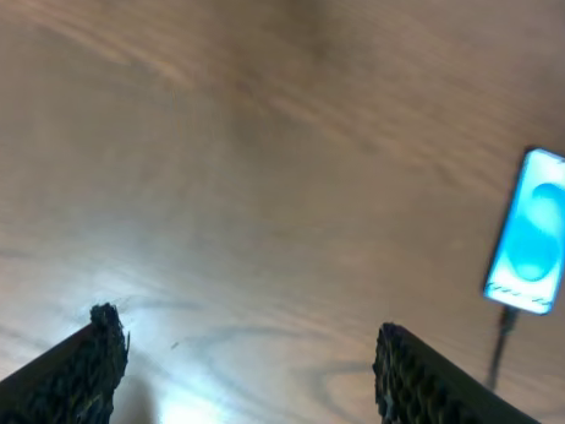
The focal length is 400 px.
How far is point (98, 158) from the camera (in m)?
0.34
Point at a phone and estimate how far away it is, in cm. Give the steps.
Position in the image: (526, 266)
Edges: (514, 307), (562, 157)
Apparent size = √((562 − 514)² + (307 − 157)²) = 157 px
Physical size ≈ 15.8 cm
Distance = focal length × physical size ÷ apparent size = 400 × 15.8 ÷ 157 = 40.3 cm
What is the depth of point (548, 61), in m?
0.40
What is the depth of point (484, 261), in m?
0.40
